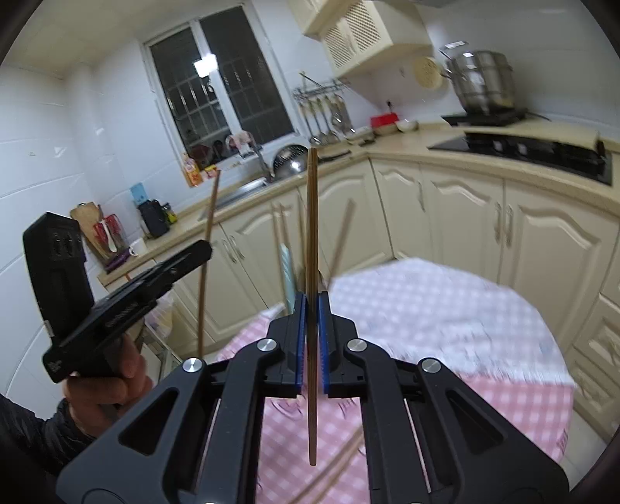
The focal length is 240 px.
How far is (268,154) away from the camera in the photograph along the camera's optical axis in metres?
1.649

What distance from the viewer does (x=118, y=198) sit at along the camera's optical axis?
1.213m

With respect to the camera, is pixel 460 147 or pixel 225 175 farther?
pixel 225 175

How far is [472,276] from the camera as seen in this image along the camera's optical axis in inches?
13.71

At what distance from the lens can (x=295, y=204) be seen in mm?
1211

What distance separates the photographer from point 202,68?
1.315 m

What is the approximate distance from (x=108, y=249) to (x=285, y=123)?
1503 mm

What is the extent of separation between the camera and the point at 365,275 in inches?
18.47

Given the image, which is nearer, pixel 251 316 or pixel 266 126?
pixel 251 316

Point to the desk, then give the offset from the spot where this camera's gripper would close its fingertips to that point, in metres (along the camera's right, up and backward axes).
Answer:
[446,310], offset (0.205, -0.075, -0.187)

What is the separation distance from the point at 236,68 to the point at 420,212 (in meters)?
1.613

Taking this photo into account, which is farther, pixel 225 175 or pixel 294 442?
pixel 225 175

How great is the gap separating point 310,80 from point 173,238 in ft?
4.702

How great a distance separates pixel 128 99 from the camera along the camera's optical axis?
1117 mm

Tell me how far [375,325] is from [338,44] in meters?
1.735

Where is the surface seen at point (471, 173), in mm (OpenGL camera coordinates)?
(519, 214, -639)

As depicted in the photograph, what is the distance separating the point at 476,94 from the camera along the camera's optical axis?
24.02 inches

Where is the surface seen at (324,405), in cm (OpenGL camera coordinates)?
(1.7, -22.1, -26.1)
